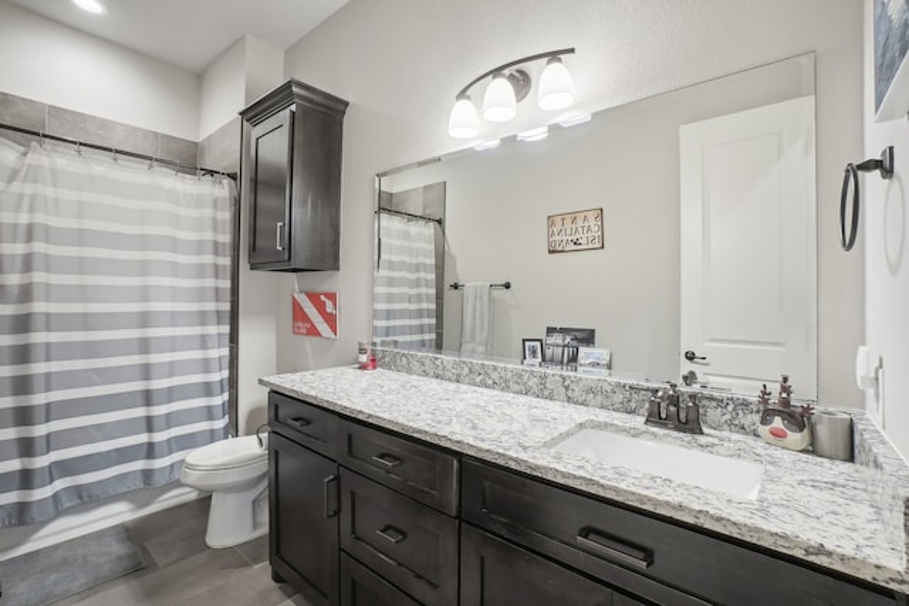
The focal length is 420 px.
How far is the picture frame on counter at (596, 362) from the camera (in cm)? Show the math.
Opposite edges: (577, 361), (611, 361)
Physical size ≈ 11.6 cm
Size in pixels = 611 - 577 = 34 px
Depth = focal length · physical size / size in pixels = 420 · 11.6 / 34 = 143.3 cm
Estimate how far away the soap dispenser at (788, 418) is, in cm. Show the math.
Opposite edges: (784, 375), (784, 448)
Physical size ≈ 17.7 cm
Size in pixels = 448 - 375 = 73 px
Depth = focal length · physical size / size in pixels = 420 · 17.7 / 73 = 101.8 cm
